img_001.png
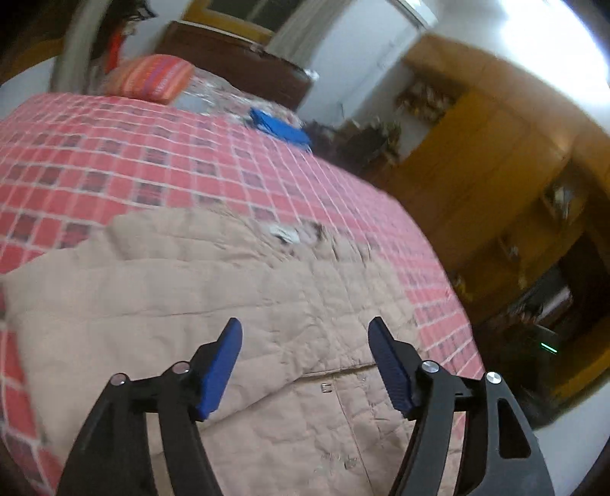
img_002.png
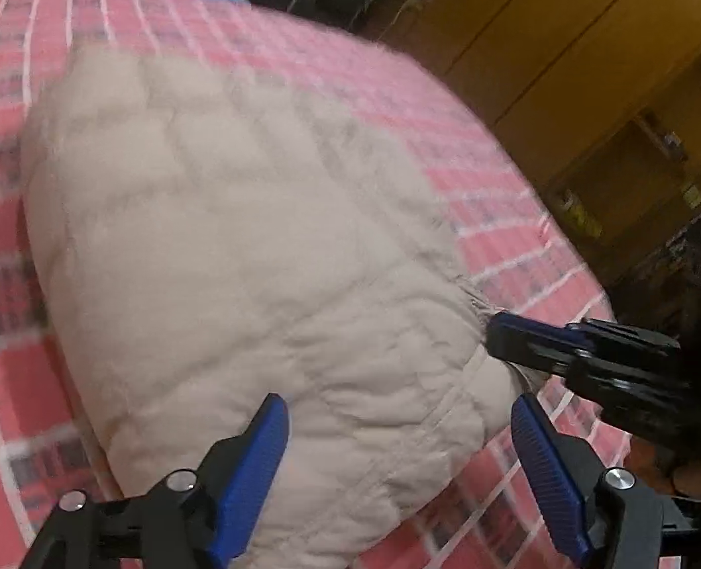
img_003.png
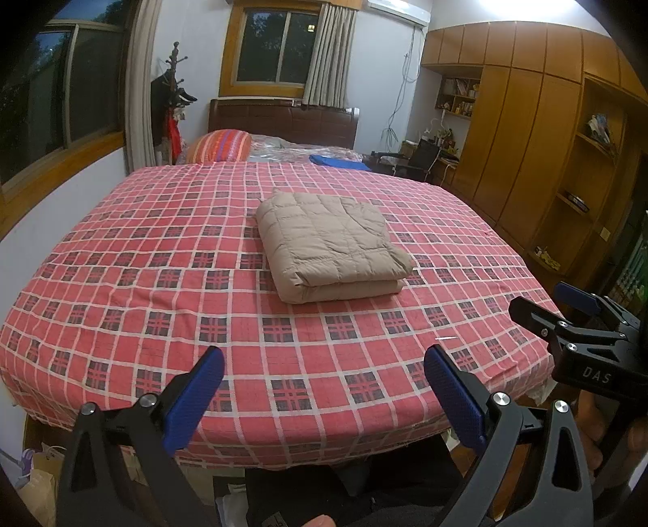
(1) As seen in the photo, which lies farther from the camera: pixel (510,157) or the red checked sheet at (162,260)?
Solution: pixel (510,157)
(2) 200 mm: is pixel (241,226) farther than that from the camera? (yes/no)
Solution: Yes.
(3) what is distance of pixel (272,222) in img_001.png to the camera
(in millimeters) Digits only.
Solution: 367
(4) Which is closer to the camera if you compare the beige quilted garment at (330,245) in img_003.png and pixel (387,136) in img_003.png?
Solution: beige quilted garment at (330,245) in img_003.png
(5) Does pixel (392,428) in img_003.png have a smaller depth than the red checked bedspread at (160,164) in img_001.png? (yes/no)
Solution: Yes.
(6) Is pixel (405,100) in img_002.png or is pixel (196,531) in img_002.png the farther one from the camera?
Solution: pixel (405,100) in img_002.png
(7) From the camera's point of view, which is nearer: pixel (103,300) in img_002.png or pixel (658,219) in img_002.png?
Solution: pixel (103,300) in img_002.png
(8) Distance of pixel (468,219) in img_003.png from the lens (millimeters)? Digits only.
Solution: 839
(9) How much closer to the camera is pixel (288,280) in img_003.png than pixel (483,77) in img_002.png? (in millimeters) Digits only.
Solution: 1137
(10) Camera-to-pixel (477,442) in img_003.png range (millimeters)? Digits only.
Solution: 64
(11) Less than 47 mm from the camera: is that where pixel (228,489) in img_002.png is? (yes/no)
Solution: No.
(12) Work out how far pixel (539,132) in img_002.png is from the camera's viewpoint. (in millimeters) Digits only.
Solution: 1365
